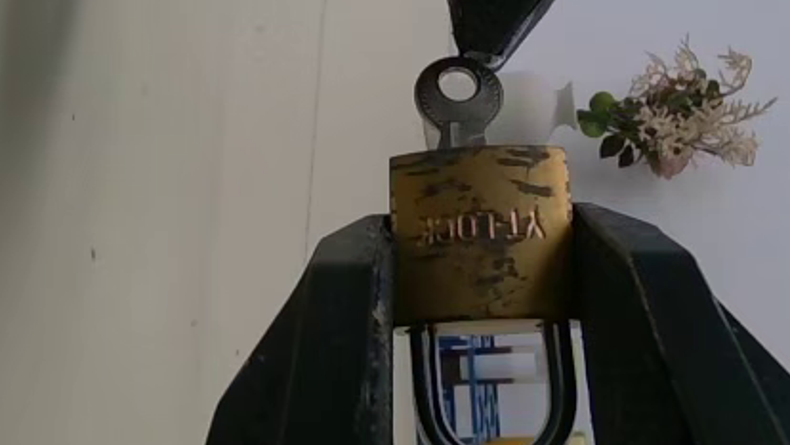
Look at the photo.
how wide would u say the small golden-yellow brass padlock at pixel (481,214) is
Report lengths in cm. A rough figure will do. Digits only.
Answer:
2
